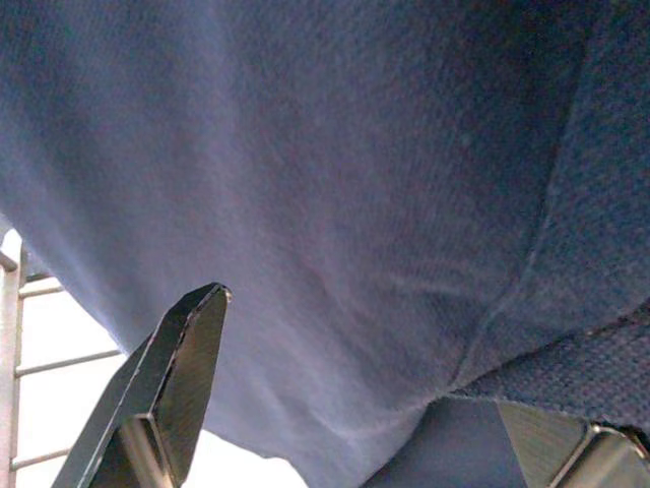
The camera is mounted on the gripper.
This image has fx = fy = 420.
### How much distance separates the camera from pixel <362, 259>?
about 90 millimeters

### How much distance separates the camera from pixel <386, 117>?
about 66 millimeters

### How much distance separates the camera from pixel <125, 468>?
about 64 millimeters

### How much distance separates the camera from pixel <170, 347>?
about 76 millimeters

